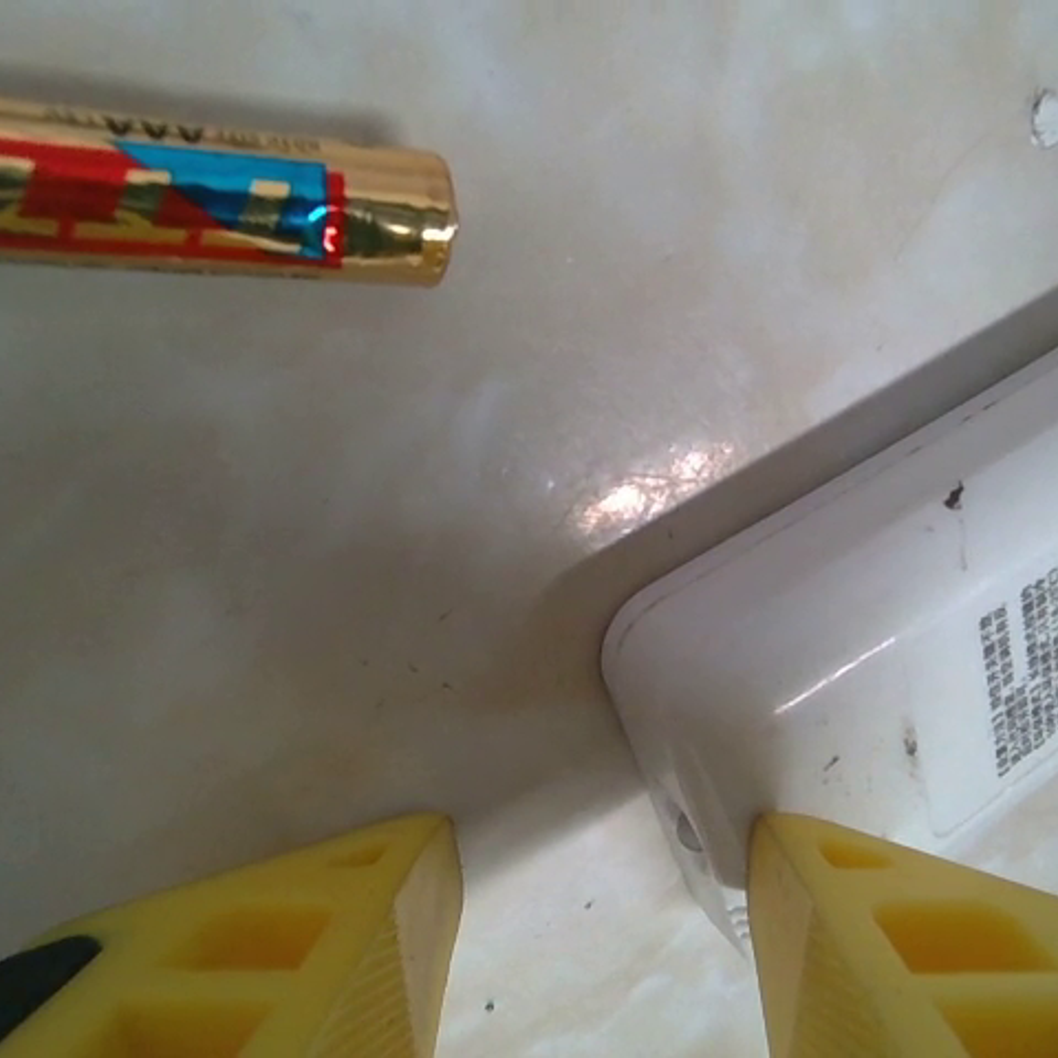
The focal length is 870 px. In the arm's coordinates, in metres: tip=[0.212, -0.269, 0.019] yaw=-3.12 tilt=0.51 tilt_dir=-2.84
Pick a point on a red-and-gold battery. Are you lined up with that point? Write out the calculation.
Red-and-gold battery: pixel (7, 181)
Spot straight below the gripper: (572, 817)
Offset right in the picture ≈ -0.043 m
Offset up in the picture ≈ 0.066 m
Picture right, in the arm's axes = (cos(yaw), sin(yaw)) = (cos(-3.12), sin(-3.12)) = (-1.000, -0.022)
Picture up, in the arm's axes = (-sin(yaw), cos(yaw)) = (0.022, -1.000)
Move = offset right * picture right + offset up * picture up = -0.043 * (-1.000, -0.022) + 0.066 * (0.022, -1.000) = (0.044, -0.065) m
Target = tip + move = (0.212, -0.269) + (0.044, -0.065) = (0.256, -0.334) m
Distance to move = sqrt(0.044^2 + (-0.065)^2) = 0.078 m
Lined up (within 0.02 m)? 0.078 >= 0.02, so no
